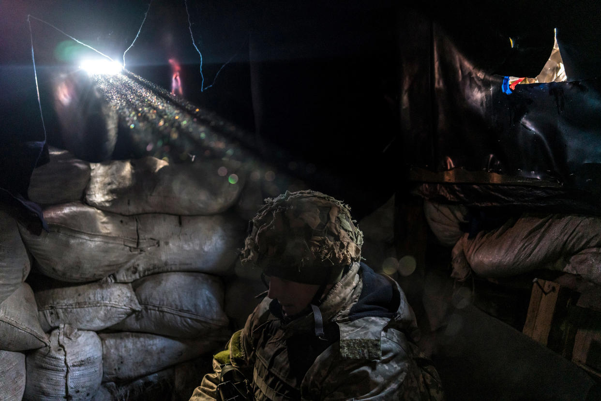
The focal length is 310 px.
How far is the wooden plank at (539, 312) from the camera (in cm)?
181.4
